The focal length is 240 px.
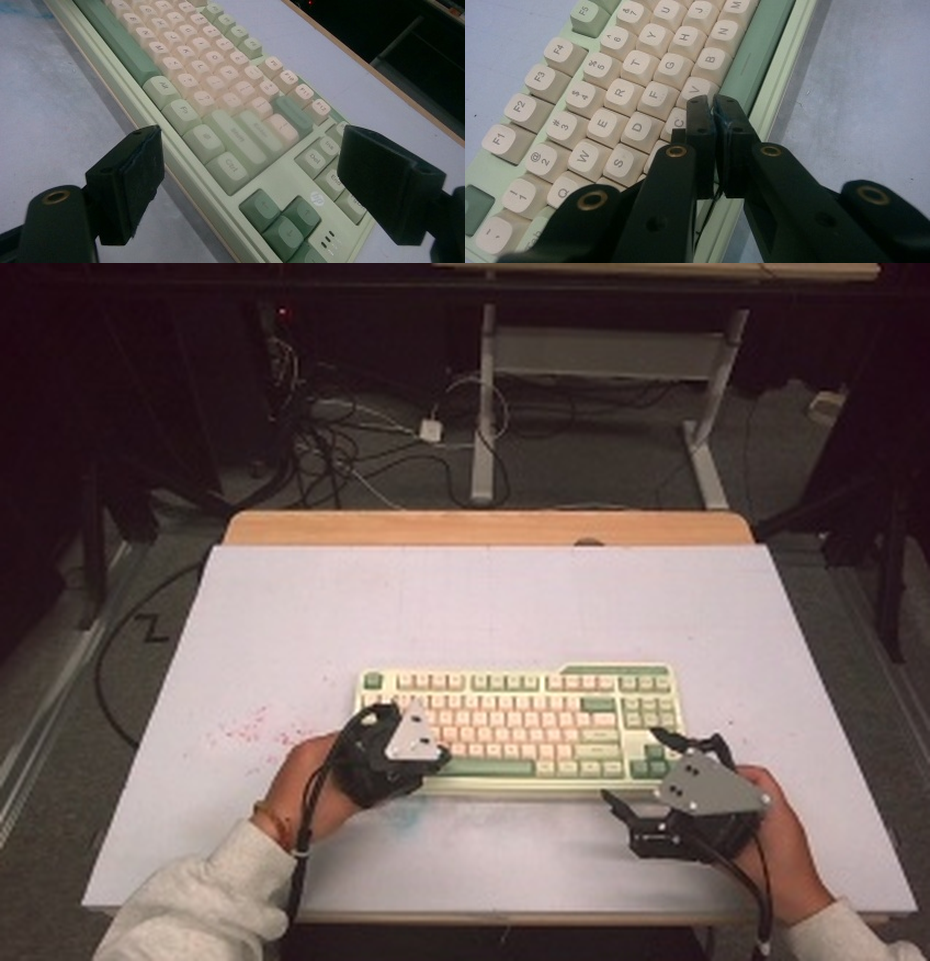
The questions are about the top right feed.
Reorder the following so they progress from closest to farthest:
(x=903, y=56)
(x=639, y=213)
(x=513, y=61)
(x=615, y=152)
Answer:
(x=639, y=213) → (x=615, y=152) → (x=903, y=56) → (x=513, y=61)

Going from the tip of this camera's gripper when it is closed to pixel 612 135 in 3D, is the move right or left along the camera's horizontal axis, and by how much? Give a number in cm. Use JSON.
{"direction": "left", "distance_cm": 4.7}

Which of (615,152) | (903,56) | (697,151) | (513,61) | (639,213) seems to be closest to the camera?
(639,213)

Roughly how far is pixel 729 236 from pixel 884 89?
0.116 metres

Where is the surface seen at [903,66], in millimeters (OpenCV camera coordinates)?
(116, -37, 133)

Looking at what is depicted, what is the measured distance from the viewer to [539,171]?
11.4 cm

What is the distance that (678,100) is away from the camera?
0.397 ft

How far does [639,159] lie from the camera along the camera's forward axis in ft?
0.372

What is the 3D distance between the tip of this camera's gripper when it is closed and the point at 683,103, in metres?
0.018

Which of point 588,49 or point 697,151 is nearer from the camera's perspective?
point 697,151

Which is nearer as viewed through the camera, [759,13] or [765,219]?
[765,219]

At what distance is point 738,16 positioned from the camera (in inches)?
5.10

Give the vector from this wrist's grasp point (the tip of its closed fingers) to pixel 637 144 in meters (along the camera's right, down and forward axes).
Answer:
(-0.034, 0.011, 0.007)

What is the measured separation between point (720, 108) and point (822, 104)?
0.235 feet

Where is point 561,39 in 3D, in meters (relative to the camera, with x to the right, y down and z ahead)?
(-0.078, -0.053, 0.135)

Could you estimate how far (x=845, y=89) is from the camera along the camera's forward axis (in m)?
0.135

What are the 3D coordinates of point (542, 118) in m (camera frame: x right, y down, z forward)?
(-0.085, -0.007, 0.129)

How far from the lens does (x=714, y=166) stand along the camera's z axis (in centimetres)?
8.5

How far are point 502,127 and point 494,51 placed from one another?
128mm

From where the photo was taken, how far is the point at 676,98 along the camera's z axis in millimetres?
123

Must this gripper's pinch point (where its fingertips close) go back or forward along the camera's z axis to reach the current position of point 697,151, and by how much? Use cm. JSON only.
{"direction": "back", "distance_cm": 2.5}

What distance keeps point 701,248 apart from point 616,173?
5.0cm

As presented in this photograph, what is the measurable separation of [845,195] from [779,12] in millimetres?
104

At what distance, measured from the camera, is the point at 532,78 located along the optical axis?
129mm

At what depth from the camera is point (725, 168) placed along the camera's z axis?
3.37 inches

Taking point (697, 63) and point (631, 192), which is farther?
point (697, 63)

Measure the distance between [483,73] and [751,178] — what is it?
23.6cm
